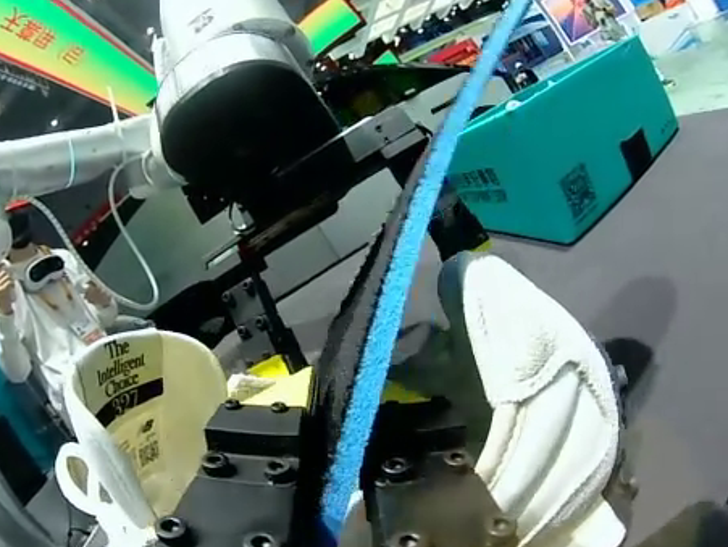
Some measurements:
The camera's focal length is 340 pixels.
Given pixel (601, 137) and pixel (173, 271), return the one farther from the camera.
pixel (173, 271)
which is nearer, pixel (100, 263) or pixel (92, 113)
pixel (100, 263)
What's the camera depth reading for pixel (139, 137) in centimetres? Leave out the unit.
50
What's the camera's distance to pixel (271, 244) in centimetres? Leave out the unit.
18
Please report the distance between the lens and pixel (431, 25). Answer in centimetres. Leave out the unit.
601
